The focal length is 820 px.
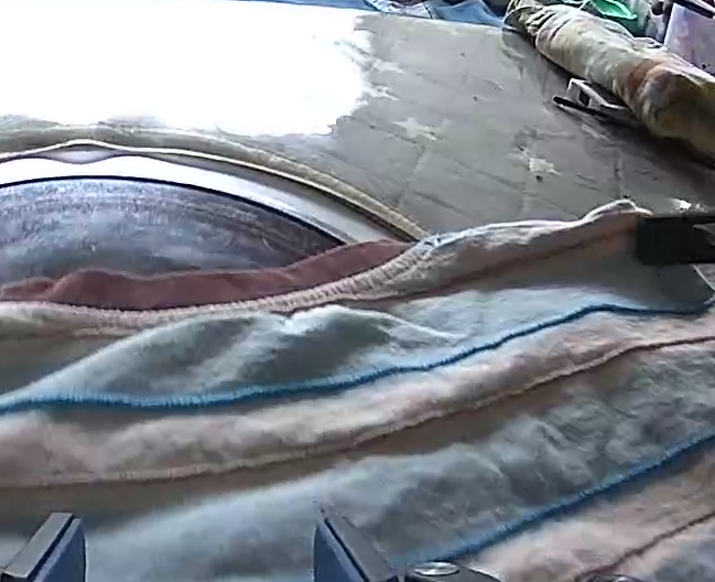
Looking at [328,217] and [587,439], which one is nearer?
[587,439]

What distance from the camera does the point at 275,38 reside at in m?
0.490

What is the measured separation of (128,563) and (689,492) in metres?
0.180

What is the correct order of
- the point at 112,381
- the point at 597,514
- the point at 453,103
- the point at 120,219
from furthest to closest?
1. the point at 453,103
2. the point at 120,219
3. the point at 597,514
4. the point at 112,381

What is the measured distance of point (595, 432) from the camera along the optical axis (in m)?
0.259

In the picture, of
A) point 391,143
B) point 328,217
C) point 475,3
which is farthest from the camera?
point 475,3

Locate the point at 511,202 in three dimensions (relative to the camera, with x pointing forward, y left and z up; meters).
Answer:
(0.395, -0.076, 0.043)

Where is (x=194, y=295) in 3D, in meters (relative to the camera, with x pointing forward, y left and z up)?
(0.262, 0.053, -0.002)

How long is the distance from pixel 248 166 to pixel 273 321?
0.375 feet

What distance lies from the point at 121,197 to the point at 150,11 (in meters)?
0.225

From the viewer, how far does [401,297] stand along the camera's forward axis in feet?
0.990

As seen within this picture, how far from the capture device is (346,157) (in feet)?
1.244

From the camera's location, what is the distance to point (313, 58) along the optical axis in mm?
480

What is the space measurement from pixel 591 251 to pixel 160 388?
20.1 cm

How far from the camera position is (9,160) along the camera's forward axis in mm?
305

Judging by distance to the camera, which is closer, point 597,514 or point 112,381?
point 112,381

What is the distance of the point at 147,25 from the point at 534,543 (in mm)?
370

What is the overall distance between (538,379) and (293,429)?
0.291 ft

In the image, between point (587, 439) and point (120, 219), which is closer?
point (587, 439)

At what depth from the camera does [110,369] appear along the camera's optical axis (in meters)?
0.211

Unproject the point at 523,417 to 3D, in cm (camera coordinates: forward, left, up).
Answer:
(25.5, -5.4, -3.9)

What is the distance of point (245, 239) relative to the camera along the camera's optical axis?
308mm

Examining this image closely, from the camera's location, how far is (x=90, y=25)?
0.440 metres
